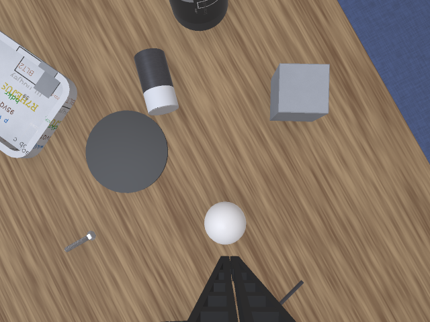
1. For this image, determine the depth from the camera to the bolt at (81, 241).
roughly 286 mm
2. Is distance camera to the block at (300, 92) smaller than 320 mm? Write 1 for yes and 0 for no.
1
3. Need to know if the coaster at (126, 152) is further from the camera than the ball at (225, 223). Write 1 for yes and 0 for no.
1
